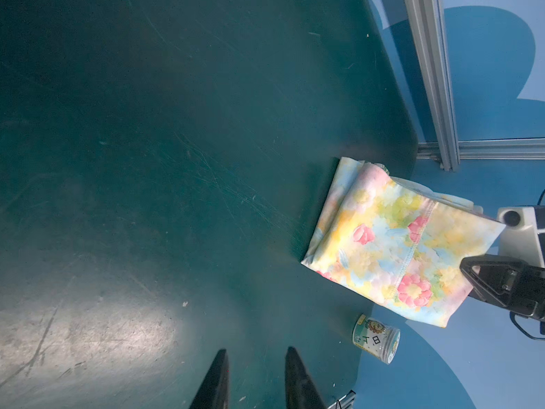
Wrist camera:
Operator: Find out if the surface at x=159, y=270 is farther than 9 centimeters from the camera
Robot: yes
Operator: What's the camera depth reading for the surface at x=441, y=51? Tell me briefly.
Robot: 38.3 centimeters or so.
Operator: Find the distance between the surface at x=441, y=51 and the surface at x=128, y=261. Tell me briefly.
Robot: Approximately 49.7 centimeters.
